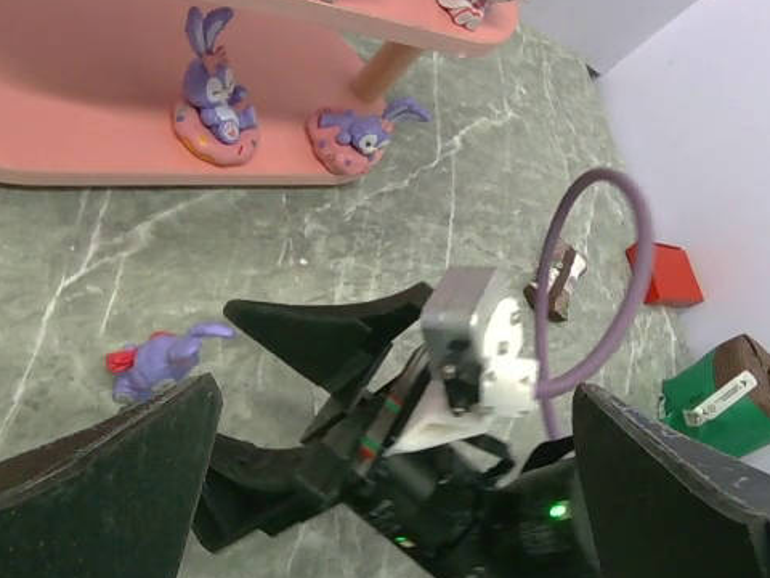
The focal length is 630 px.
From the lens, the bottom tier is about 388 mm away.
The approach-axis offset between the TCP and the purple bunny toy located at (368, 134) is 332 mm.
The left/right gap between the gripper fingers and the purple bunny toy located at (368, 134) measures 37 mm to the left.
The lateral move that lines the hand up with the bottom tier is 231 mm to the left.
